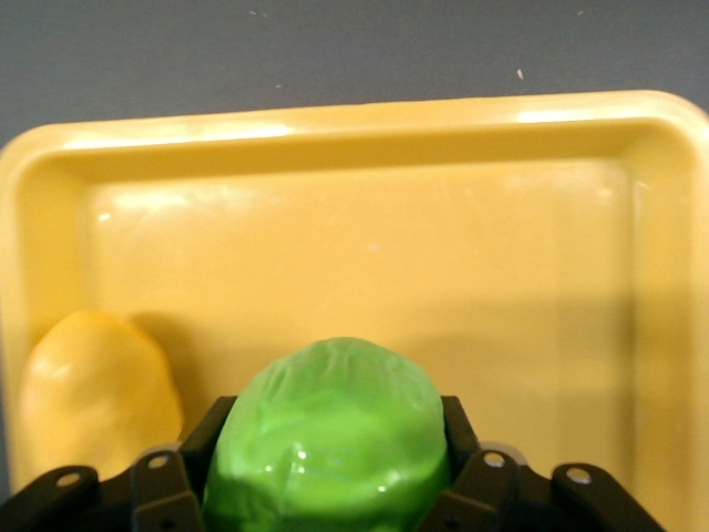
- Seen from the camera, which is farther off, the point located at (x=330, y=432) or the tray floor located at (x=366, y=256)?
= tray floor
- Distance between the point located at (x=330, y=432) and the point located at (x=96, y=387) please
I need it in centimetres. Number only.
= 10.9
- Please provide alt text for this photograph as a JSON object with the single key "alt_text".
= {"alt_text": "A view from above of a black gripper and two rounded, glossy objects over a rectangular container on a dark surface."}
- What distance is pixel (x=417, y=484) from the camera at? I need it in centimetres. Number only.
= 10.5
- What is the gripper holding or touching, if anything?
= A shiny, rounded green object
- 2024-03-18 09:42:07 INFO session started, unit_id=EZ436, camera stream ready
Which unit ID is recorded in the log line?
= The unit ID recorded in the log line is EZ436.
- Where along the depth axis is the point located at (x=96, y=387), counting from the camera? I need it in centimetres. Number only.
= 16.3
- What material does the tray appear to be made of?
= Smooth, glossy plastic
